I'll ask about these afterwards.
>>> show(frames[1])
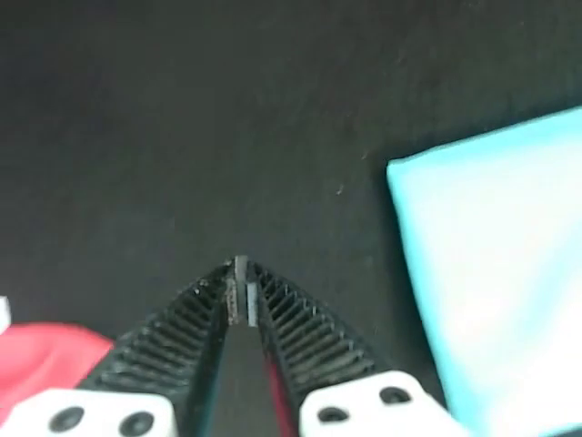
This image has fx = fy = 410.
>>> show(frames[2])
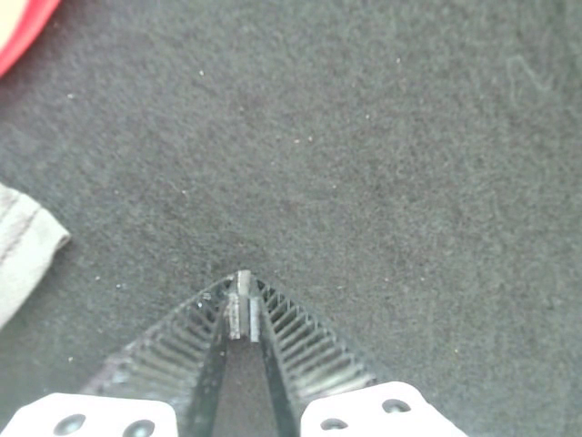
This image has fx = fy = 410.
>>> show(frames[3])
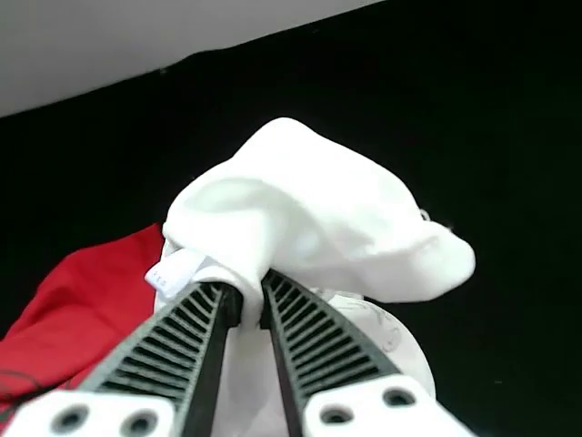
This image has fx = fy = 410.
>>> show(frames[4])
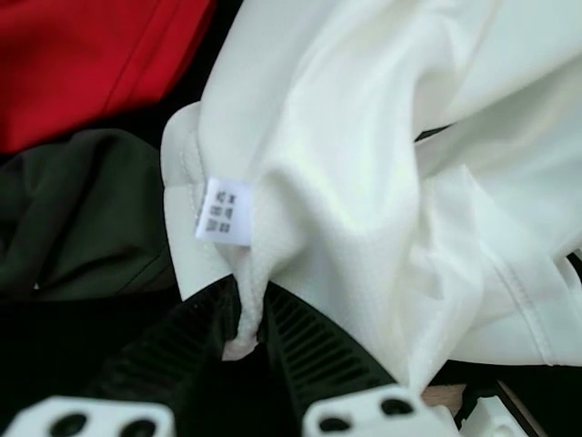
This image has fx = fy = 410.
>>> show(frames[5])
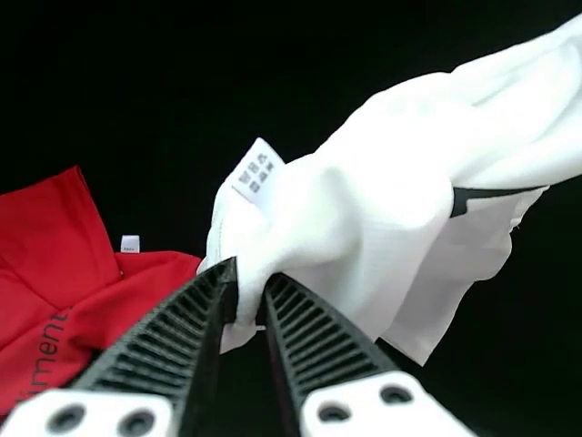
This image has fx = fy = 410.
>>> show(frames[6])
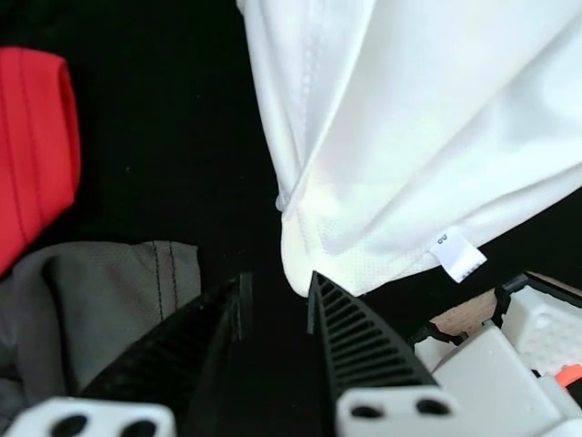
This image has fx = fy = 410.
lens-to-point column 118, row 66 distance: 16 centimeters
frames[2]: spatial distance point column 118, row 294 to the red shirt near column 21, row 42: 10 centimeters
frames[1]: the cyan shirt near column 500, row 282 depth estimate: 20 centimeters
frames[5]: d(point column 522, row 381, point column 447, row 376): 5 centimeters
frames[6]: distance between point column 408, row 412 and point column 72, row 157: 16 centimeters
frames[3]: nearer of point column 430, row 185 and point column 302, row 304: point column 302, row 304
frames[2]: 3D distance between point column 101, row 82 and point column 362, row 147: 10 centimeters
